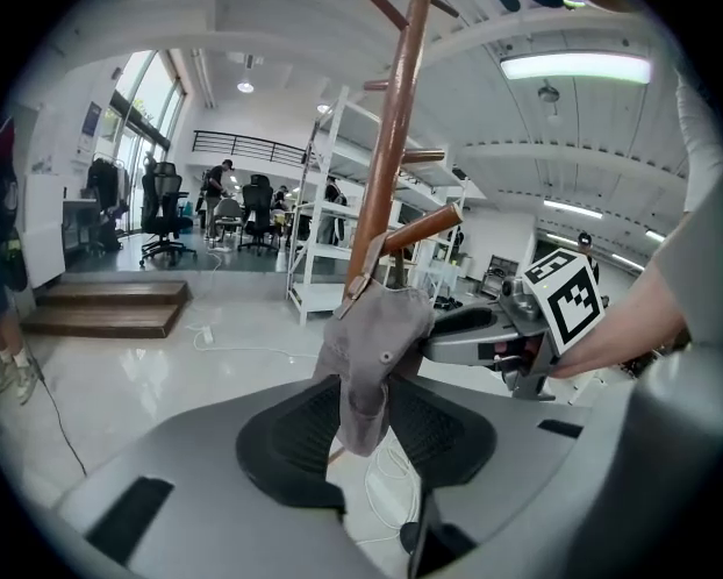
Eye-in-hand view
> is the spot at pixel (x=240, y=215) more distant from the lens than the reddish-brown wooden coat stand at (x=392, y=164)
Yes.
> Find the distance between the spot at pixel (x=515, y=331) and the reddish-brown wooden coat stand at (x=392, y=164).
202 millimetres.
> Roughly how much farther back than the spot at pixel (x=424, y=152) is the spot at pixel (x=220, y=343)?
824 millimetres.
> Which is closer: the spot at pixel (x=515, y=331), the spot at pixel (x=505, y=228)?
The spot at pixel (x=515, y=331).
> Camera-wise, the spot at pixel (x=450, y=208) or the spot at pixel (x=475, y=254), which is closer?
The spot at pixel (x=450, y=208).
